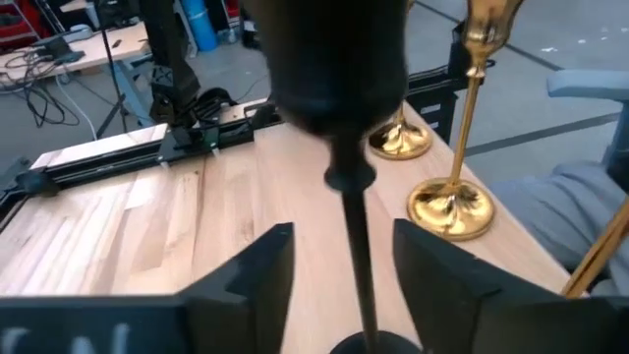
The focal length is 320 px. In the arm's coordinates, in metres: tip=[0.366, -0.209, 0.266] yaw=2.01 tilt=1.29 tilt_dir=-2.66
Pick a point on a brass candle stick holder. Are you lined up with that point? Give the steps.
Brass candle stick holder: at (400, 141)
Where the gripper would land if lowered straight down: below the picture
Gap right in the picture: about 0.063 m
Gap up in the picture: about 0.212 m
Picture right, in the arm's axes = (cos(yaw), sin(yaw)) = (cos(2.01), sin(2.01)) = (-0.425, 0.905)
Picture up, in the arm's axes = (-sin(yaw), cos(yaw)) = (-0.905, -0.425)
Move = gap right * picture right + gap up * picture up = 0.063 * (-0.425, 0.905) + 0.212 * (-0.905, -0.425) = (-0.219, -0.033) m
New position = tip + move = (0.366, -0.209) + (-0.219, -0.033) = (0.147, -0.242) m
Distance to move = sqrt((-0.219)^2 + (-0.033)^2) = 0.221 m
Lined up (within 0.02 m)? 0.221 >= 0.02, so no
